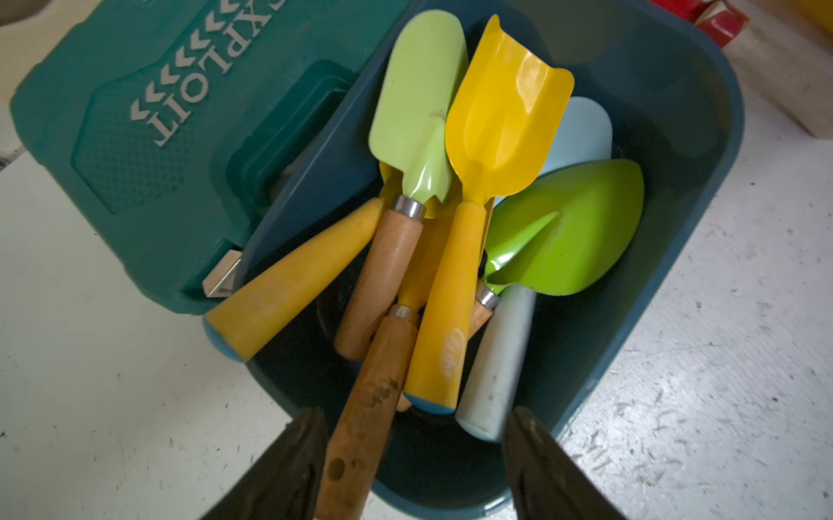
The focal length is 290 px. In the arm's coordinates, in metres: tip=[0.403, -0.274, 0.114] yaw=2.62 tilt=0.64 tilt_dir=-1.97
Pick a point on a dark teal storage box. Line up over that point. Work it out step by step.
Dark teal storage box: pixel (676, 135)
Where the gripper would land: (422, 396)
Offset right in the picture ≈ 0.134 m
Offset up in the picture ≈ 0.118 m
Picture right, in the arm's axes = (cos(yaw), sin(yaw)) = (cos(2.62), sin(2.62)) = (-0.867, 0.498)
Picture up, in the arm's axes = (-sin(yaw), cos(yaw)) = (-0.498, -0.867)
Move = offset right × picture right + offset up × picture up = 0.134 × (-0.867, 0.498) + 0.118 × (-0.498, -0.867) = (-0.175, -0.036) m
New position = tip + move = (0.403, -0.274) + (-0.175, -0.036) = (0.228, -0.310) m
Distance to move = √((-0.175)² + (-0.036)²) = 0.179 m
Lined up before moving (within 0.02 m)? 0.179 ≥ 0.02, so no
